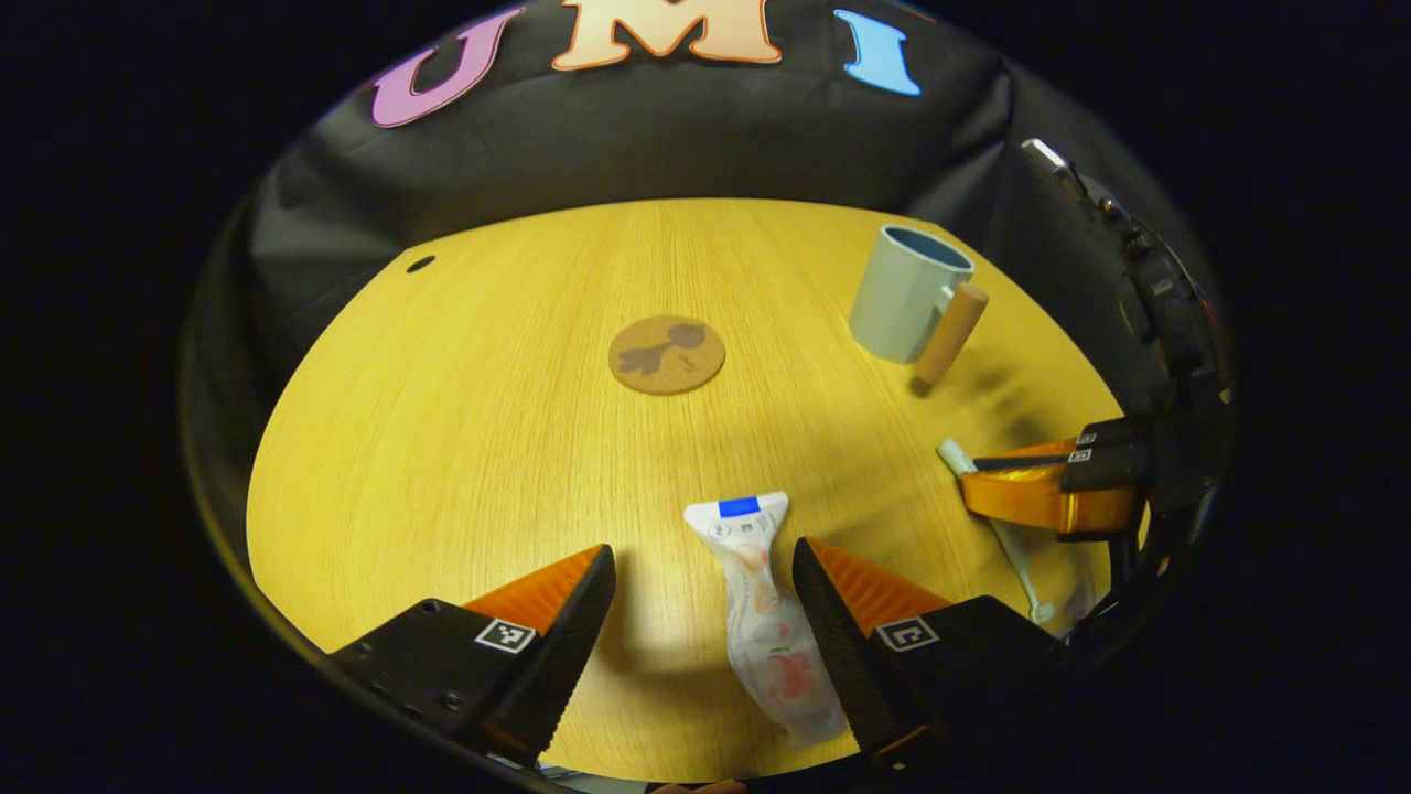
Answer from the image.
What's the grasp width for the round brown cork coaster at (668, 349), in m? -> approx. 0.078 m
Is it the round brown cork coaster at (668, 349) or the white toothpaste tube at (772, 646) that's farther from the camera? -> the round brown cork coaster
